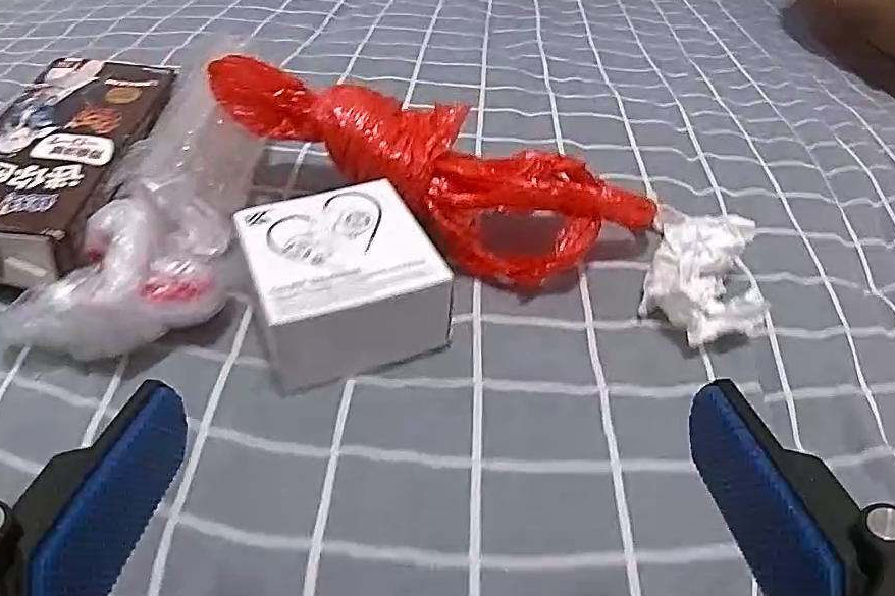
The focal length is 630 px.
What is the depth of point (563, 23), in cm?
59.1
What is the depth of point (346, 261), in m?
0.234
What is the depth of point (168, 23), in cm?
52.5
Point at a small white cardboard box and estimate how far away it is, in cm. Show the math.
Pixel: (345, 277)
Opposite edges: (252, 304), (443, 258)
Size in pixels = √((443 - 252)² + (304 - 258)²) = 196 px
True size ≈ 7.3 cm
Distance from the camera = focal length · true size / size in pixels = 630 · 7.3 / 196 = 23.5 cm
